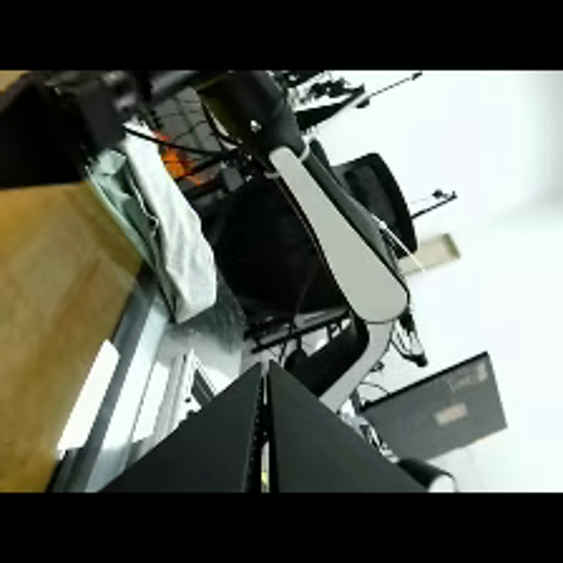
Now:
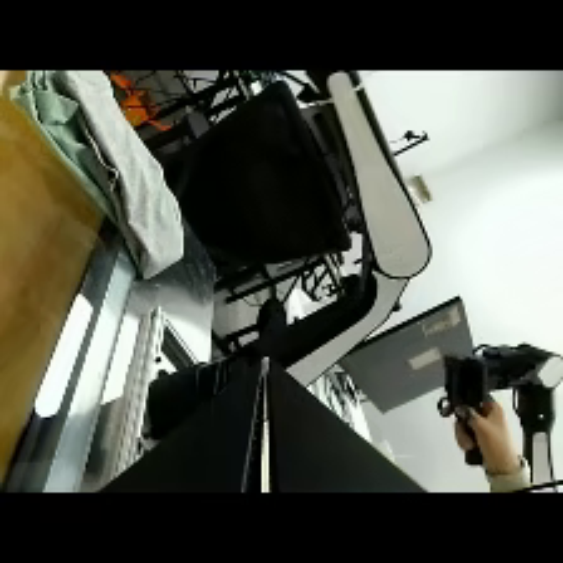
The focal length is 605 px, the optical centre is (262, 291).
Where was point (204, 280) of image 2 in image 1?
[234, 327]
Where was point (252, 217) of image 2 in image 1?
[282, 268]
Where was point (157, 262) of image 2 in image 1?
[190, 307]
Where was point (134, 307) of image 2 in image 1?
[167, 349]
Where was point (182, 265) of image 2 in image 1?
[213, 311]
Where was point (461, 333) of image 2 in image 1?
[488, 389]
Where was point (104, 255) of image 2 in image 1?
[141, 298]
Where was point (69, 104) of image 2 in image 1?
[118, 158]
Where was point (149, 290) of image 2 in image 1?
[182, 334]
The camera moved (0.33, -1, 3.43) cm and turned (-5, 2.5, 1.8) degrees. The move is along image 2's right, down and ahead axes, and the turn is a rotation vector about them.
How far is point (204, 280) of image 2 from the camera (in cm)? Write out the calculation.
Same point in image 1: (234, 327)
Lens distortion: small
With the camera's turn undone = (234, 327) rotated by (5, -2.5, -1.8) degrees = (208, 275)
Parallax in y = 275 − 280 = -5 px, too small to triangulate
Depth ≈ 116.3 cm
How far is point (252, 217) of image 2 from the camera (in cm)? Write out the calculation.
Same point in image 1: (282, 268)
Lens distortion: small
With the camera's turn undone = (282, 268) rotated by (5, -2.5, -1.8) degrees = (254, 215)
Parallax in x = 254 − 252 = 2 px, too small to triangulate
Depth ≈ 164.3 cm
